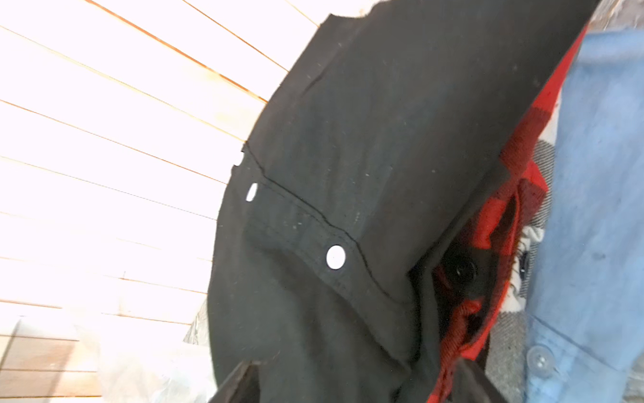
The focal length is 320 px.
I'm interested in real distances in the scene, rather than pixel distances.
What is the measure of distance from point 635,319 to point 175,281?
0.600 meters

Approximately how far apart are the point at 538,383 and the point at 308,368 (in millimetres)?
107

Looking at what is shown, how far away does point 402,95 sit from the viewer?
13.9 centimetres

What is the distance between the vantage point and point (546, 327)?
0.470 ft

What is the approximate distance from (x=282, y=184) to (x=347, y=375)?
0.100 metres

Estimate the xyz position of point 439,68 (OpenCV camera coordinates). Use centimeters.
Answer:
(4.9, -5.1, 12.6)

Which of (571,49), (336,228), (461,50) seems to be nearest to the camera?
(571,49)

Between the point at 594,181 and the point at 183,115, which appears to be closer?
the point at 594,181

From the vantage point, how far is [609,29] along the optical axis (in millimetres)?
165

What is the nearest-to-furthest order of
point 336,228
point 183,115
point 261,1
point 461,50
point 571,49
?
point 571,49
point 461,50
point 336,228
point 261,1
point 183,115

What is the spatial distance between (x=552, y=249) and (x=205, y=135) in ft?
1.400

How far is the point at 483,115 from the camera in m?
0.109

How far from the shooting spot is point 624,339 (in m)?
0.125

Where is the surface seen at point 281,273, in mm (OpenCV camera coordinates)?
(-21, 35, 175)

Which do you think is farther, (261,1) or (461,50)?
(261,1)

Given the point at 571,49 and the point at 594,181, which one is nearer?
the point at 571,49

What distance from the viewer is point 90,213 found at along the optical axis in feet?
1.591

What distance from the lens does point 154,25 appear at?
0.383 m

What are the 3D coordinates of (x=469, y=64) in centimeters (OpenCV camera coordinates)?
(5.6, -4.9, 11.6)

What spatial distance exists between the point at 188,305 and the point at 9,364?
261 mm

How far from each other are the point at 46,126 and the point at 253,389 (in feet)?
1.516

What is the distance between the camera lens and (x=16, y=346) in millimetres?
556

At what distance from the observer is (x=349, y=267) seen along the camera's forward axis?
0.131 metres
